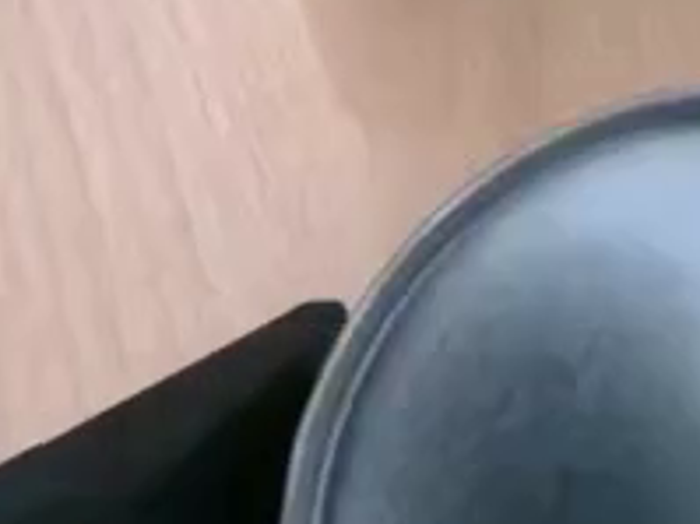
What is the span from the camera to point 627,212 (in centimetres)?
8.7

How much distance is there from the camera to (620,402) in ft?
0.281

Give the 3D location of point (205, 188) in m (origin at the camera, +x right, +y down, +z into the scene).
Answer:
(-0.022, -0.012, 0.191)

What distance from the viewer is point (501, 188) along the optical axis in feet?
0.289

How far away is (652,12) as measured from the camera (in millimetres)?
186

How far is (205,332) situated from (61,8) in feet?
0.193

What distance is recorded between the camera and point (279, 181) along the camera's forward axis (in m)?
0.189

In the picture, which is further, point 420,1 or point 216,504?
point 420,1

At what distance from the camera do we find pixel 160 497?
0.249 ft

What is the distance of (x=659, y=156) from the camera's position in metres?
0.088

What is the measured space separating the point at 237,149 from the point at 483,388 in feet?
0.364

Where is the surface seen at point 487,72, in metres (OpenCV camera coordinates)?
(0.023, -0.032, 0.188)

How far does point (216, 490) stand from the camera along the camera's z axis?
83 mm

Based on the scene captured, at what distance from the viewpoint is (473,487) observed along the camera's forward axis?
0.086 m

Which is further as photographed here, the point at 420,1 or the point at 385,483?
the point at 420,1

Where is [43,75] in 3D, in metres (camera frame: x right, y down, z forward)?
(-0.048, -0.031, 0.197)

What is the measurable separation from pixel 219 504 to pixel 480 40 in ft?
0.400

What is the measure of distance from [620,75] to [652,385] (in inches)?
4.33

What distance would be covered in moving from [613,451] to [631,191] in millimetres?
20

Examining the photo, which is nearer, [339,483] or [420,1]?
[339,483]
